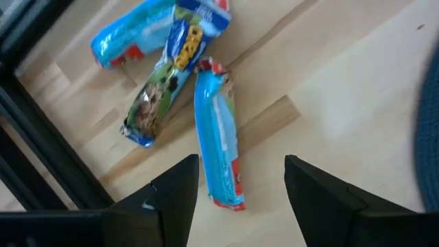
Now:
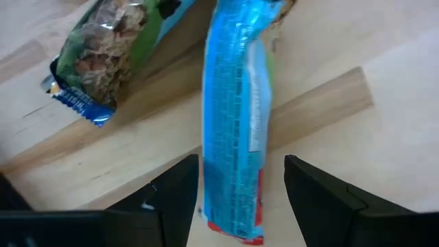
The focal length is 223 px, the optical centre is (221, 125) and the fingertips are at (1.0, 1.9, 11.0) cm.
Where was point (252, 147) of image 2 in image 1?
[224, 148]
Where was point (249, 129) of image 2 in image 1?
[220, 138]
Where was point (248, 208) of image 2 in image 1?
[230, 184]
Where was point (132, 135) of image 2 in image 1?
[164, 152]
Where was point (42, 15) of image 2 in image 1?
[117, 96]
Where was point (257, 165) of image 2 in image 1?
[229, 158]
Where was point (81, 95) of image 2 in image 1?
[137, 133]
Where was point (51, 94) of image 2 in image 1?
[124, 135]
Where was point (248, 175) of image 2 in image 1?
[225, 164]
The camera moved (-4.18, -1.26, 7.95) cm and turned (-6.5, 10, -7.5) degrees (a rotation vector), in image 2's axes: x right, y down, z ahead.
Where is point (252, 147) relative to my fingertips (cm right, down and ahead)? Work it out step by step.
Match in image 1: (224, 148)
Lens distortion: small
Corrected for the turn = (224, 148) rotated by (6.5, -10, 7.5) degrees = (184, 120)
Shift in x = 184 - 252 = -68 px
Pixels from centre = 184 - 221 = -37 px
Depth = (focal length * move right - pixels from centre * move ahead) / shift = (223 * (-4.18) - (-37) * 7.95) / (-68) = (-932.14 - (-294.15)) / (-68) = -637.99 / (-68) = 9.4 cm
Right of the camera = (x - centre x) * depth / focal length = (252 - 221) * 9.4 / 223 = 1.3 cm
Down from the camera = (y - centre y) * depth / focal length = (147 - 125) * 9.4 / 223 = 0.9 cm
From the fingertips = (right, down, depth) - fingertips = (1.3, 0.9, 9.4) - (1.0, 1.9, 11.0) = (0.3, -1.0, -1.6) cm
Between the fingers? maybe
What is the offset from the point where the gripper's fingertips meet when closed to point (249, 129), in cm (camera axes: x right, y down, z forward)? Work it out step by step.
Match in image 1: (220, 138)
Lens distortion: small
Corrected for the turn = (220, 138) rotated by (6.5, -10, 7.5) degrees = (181, 110)
Shift in x = 181 - 249 = -68 px
Pixels from centre = 181 - 221 = -40 px
Depth = (focal length * move right - pixels from centre * move ahead) / shift = (223 * (-4.18) - (-40) * 7.95) / (-68) = (-932.14 - (-318)) / (-68) = -614.14 / (-68) = 9.0 cm
Right of the camera = (x - centre x) * depth / focal length = (249 - 221) * 9.0 / 223 = 1.1 cm
Down from the camera = (y - centre y) * depth / focal length = (129 - 125) * 9.0 / 223 = 0.2 cm
From the fingertips = (right, down, depth) - fingertips = (1.1, 0.2, 9.0) - (1.0, 1.9, 11.0) = (0.1, -1.7, -2.0) cm
Between the fingers? no
